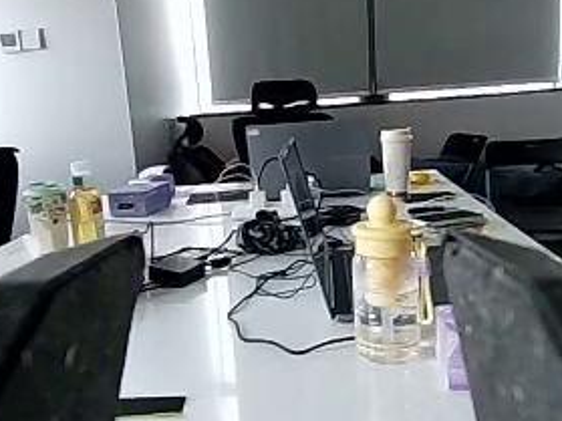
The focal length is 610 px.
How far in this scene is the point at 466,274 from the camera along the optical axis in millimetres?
91

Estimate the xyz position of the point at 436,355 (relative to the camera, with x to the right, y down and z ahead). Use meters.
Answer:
(0.177, 0.165, 0.688)

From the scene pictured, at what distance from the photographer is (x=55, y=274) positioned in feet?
0.256

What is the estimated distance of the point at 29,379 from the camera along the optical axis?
6.7cm

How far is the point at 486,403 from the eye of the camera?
0.083 m

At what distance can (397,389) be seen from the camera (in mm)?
621

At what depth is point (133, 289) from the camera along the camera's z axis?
0.102m

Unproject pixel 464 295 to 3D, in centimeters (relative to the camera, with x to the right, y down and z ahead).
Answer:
(2.8, 1.3, 9.2)

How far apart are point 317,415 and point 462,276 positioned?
528 mm

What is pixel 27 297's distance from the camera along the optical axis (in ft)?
0.239

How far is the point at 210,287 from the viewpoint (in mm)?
1002

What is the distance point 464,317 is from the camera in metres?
0.092

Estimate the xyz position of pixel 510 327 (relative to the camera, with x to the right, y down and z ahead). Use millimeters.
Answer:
(29, 15, 75)

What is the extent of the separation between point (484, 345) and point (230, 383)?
0.615 meters
